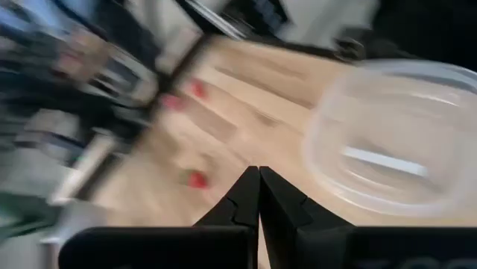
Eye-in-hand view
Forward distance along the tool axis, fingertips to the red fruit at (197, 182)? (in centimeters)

It's 27.1cm.

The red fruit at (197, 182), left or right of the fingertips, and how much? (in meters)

Something like 0.085m left.

